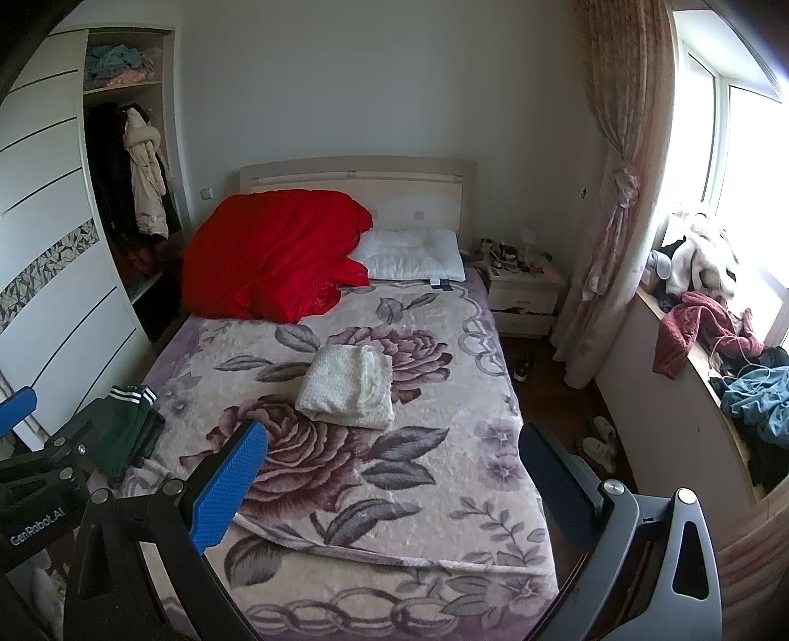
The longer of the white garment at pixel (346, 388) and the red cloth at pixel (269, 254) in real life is the red cloth.
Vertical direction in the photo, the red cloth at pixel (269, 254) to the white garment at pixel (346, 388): down.
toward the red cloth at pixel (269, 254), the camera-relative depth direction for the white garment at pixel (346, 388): farther
